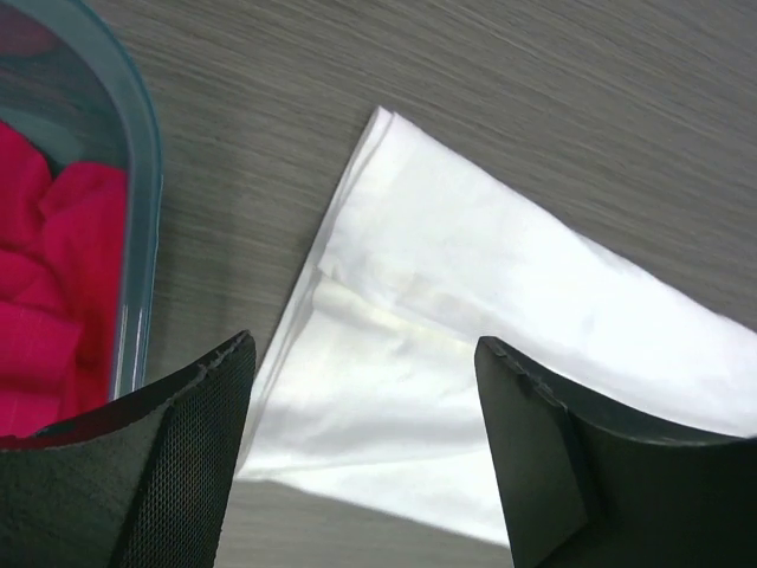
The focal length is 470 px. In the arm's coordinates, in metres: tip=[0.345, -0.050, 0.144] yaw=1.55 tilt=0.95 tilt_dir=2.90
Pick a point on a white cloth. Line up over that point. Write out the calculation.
White cloth: at (432, 257)
Going straight down, the gripper lands at: (305, 326)
Offset right in the picture ≈ 0.079 m
Offset up in the picture ≈ 0.043 m
Picture right, in the arm's axes = (cos(yaw), sin(yaw)) = (cos(1.55), sin(1.55)) = (0.021, 1.000)
Picture up, in the arm's axes = (-sin(yaw), cos(yaw)) = (-1.000, 0.021)
Move = offset right × picture right + offset up × picture up = 0.079 × (0.021, 1.000) + 0.043 × (-1.000, 0.021) = (-0.041, 0.080) m
Target = tip + move = (0.345, -0.050) + (-0.041, 0.080) = (0.304, 0.030) m
Length of the move = √((-0.041)² + 0.080²) = 0.090 m
Lined up already (within 0.02 m)? 0.090 ≥ 0.02, so no
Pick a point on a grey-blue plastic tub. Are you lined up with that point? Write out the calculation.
Grey-blue plastic tub: at (75, 95)
Going straight down, the gripper lands at: (305, 326)
Offset right in the picture ≈ -0.110 m
Offset up in the picture ≈ 0.106 m
Picture right, in the arm's axes = (cos(yaw), sin(yaw)) = (cos(1.55), sin(1.55)) = (0.021, 1.000)
Picture up, in the arm's axes = (-sin(yaw), cos(yaw)) = (-1.000, 0.021)
Move = offset right × picture right + offset up × picture up = -0.110 × (0.021, 1.000) + 0.106 × (-1.000, 0.021) = (-0.108, -0.108) m
Target = tip + move = (0.345, -0.050) + (-0.108, -0.108) = (0.237, -0.158) m
Length of the move = √((-0.108)² + (-0.108)²) = 0.153 m
Lined up (within 0.02 m)? 0.153 ≥ 0.02, so no
